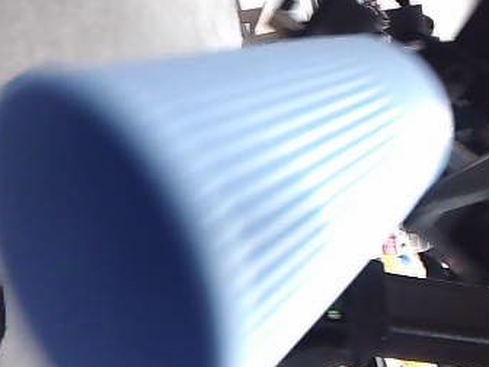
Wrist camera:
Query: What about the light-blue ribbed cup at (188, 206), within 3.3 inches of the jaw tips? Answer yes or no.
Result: yes
